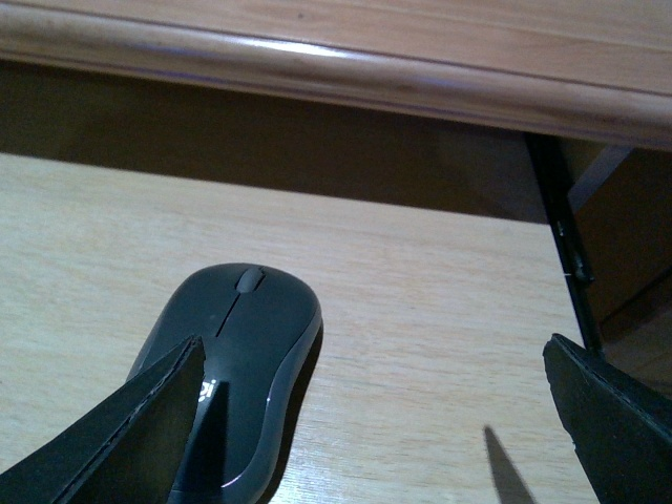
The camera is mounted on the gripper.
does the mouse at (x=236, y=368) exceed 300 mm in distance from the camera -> no
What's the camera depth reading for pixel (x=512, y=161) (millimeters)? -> 252 mm, roughly.
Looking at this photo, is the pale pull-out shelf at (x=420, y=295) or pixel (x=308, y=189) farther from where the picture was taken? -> pixel (x=308, y=189)
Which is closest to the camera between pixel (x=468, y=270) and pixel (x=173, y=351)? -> pixel (x=173, y=351)
